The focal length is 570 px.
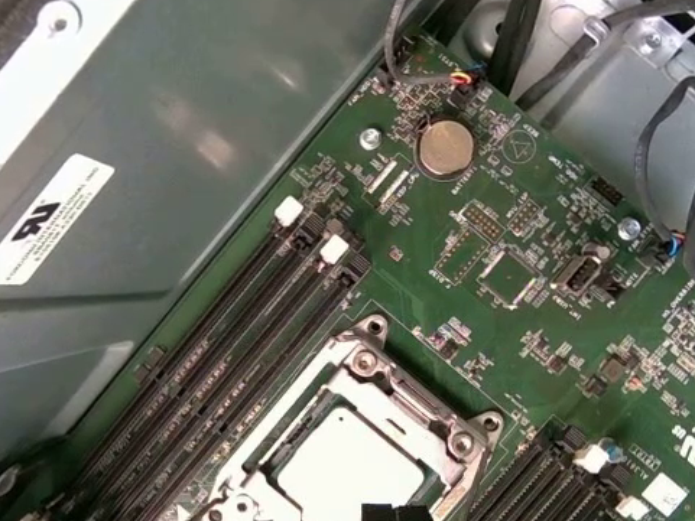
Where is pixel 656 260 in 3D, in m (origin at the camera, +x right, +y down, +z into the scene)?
(0.113, 0.000, 0.207)

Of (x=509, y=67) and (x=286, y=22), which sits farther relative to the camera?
(x=509, y=67)

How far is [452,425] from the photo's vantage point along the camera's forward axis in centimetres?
20.3

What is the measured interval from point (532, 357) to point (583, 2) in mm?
142

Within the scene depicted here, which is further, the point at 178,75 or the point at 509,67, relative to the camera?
the point at 509,67

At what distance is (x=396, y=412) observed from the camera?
0.666ft

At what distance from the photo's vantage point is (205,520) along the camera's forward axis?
21.1 cm

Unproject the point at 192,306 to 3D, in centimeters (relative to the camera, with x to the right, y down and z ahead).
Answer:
(-5.8, 1.7, 21.3)

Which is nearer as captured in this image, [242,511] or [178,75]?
[178,75]

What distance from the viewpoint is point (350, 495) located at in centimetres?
20.3

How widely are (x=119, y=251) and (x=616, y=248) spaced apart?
16.9 centimetres

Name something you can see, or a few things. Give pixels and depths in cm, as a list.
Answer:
- cover (387, 375): 20.6 cm
- round silver battery (444, 150): 20.7 cm
- cpu (348, 462): 20.3 cm

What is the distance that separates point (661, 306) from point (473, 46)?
12.3 centimetres

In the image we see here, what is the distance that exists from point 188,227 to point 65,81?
111 mm

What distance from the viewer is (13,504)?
0.215m

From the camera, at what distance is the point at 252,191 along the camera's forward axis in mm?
208

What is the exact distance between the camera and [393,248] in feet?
0.695

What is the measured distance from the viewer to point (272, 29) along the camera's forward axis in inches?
5.12
